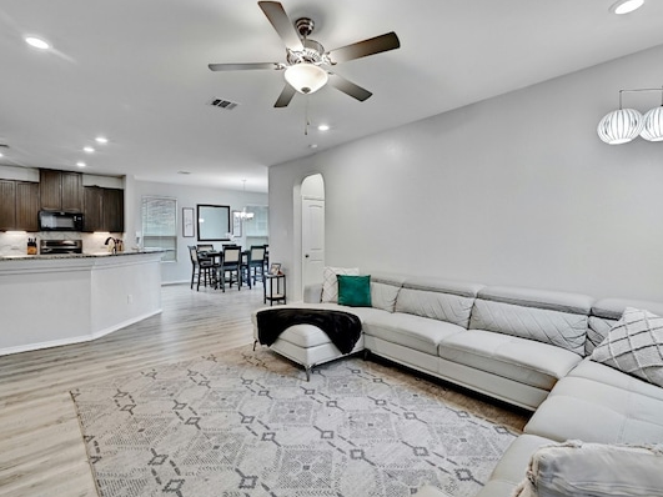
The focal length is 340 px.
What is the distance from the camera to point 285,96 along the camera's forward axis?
261 centimetres

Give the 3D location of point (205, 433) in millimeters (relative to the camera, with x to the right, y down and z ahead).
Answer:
(-874, 1273, 2344)

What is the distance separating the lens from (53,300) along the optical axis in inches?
159

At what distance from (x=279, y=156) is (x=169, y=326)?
3.25 meters

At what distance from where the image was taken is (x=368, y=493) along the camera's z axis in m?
1.84

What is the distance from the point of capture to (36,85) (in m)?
2.99

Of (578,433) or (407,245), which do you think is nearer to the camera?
(578,433)

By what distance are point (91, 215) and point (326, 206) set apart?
17.8ft

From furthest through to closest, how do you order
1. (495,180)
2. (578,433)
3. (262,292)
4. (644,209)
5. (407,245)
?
(262,292), (407,245), (495,180), (644,209), (578,433)

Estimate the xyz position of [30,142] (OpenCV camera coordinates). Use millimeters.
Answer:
(-4475, -1567, 4850)

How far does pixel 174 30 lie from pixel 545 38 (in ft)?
8.46

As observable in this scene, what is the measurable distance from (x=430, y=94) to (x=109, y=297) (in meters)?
4.80

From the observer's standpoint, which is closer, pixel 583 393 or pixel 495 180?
pixel 583 393

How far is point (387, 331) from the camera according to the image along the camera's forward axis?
3454mm

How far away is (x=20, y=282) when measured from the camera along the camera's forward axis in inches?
150

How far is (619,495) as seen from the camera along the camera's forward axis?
0.68m

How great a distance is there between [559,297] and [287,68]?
2.75m

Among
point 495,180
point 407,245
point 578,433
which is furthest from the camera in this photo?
point 407,245

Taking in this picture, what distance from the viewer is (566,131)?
10.0 feet

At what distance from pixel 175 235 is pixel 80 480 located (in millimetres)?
8036

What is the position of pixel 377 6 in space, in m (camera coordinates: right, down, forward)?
(0.27, -1.47, 2.06)

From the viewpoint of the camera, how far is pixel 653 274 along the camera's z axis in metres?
2.68

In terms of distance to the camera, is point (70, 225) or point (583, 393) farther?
point (70, 225)
